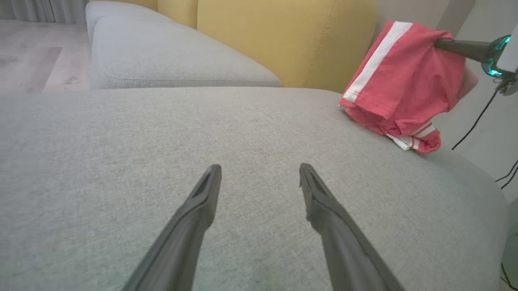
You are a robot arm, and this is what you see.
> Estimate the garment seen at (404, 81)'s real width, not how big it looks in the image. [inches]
6.1 inches
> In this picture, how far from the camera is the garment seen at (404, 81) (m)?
0.297 meters
